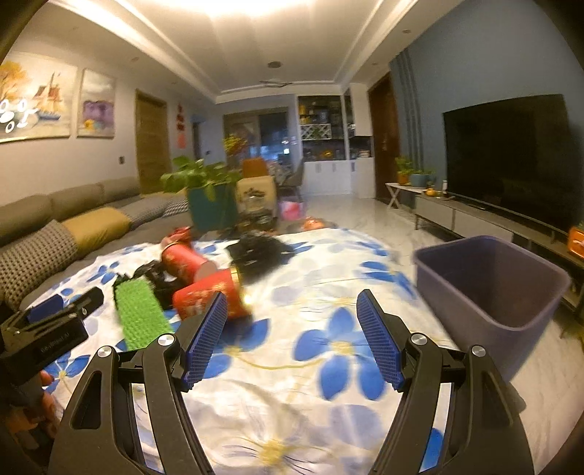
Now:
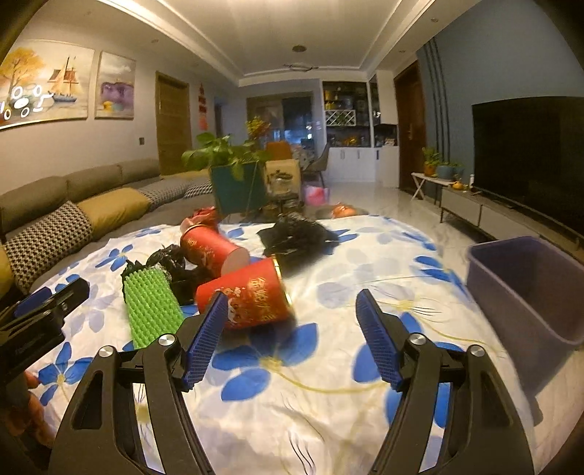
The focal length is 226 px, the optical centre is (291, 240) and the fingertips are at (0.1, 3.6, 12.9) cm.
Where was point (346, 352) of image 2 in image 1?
[289, 338]
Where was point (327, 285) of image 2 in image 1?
[281, 288]
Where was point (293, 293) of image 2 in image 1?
[253, 296]
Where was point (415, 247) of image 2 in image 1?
[365, 254]
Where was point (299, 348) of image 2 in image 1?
[255, 337]
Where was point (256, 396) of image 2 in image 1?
[220, 374]
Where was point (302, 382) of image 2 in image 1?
[255, 362]
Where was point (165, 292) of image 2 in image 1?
[150, 298]
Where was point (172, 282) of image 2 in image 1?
[155, 291]
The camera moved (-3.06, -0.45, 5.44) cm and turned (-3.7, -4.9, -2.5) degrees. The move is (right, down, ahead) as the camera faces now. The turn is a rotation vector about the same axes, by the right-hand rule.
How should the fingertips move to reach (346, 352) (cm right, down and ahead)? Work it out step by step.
Match in image 1: (289, 338)
Lens distortion: too large to triangulate
Depth by eye ≈ 15.7 cm
Right of the camera ≈ 4.3 cm
Down from the camera ≈ 8.7 cm
Offset = (right, down, depth) - fingertips = (4.3, 8.7, 15.7) - (0.1, 3.6, 12.9) = (4.2, 5.1, 2.8) cm
Between the fingers? no
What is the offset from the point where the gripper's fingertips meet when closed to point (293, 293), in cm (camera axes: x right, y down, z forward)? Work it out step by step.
Match in image 1: (253, 296)
Lens distortion: too large to triangulate
Depth by eye ≈ 24.4 cm
Right of the camera ≈ 0.2 cm
Down from the camera ≈ 5.9 cm
Offset = (right, down, depth) - fingertips = (0.2, 5.9, 24.4) - (0.1, 3.6, 12.9) = (0.1, 2.3, 11.5) cm
Between the fingers? no
